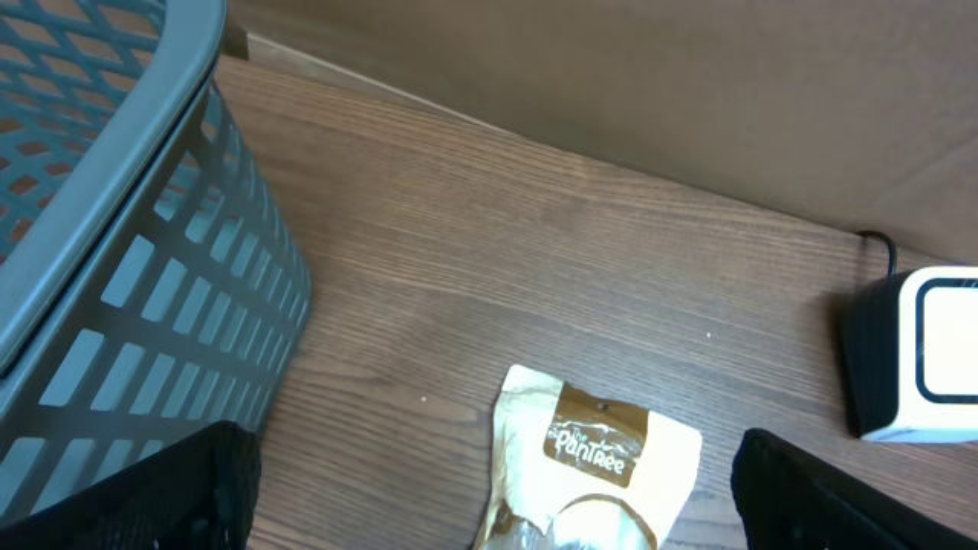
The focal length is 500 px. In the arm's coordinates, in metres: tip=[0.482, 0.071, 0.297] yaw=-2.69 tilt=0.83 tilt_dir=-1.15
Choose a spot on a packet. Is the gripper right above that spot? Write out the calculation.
Packet: pixel (596, 459)
Going straight down, the gripper lands at: (475, 467)
Gap right in the picture: about 0.088 m
Gap up in the picture: about 0.006 m
Picture right, in the arm's axes = (cos(yaw), sin(yaw)) = (cos(-2.69), sin(-2.69)) = (-0.900, -0.436)
Picture up, in the arm's axes = (-sin(yaw), cos(yaw)) = (0.436, -0.900)
Move = gap right * picture right + gap up * picture up = 0.088 * (-0.900, -0.436) + 0.006 * (0.436, -0.900) = (-0.077, -0.044) m
Goal = tip + move = (0.482, 0.071) + (-0.077, -0.044) = (0.405, 0.027) m
Length of the move = sqrt((-0.077)^2 + (-0.044)^2) = 0.089 m
Lined up (within 0.02 m)? 0.089 >= 0.02, so no
